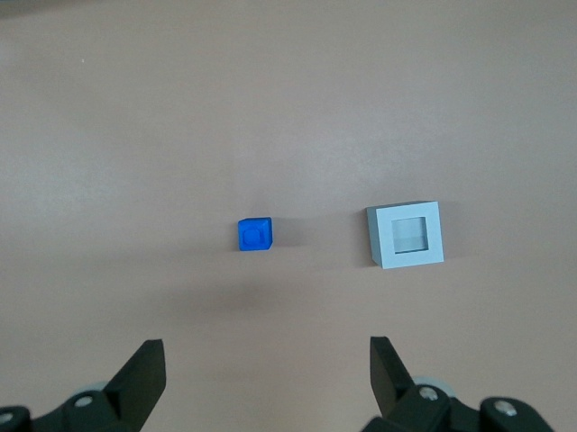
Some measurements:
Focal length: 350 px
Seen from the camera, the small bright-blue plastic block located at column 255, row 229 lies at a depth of 52.1 centimetres.
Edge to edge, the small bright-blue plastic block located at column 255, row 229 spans 4.9 centimetres.
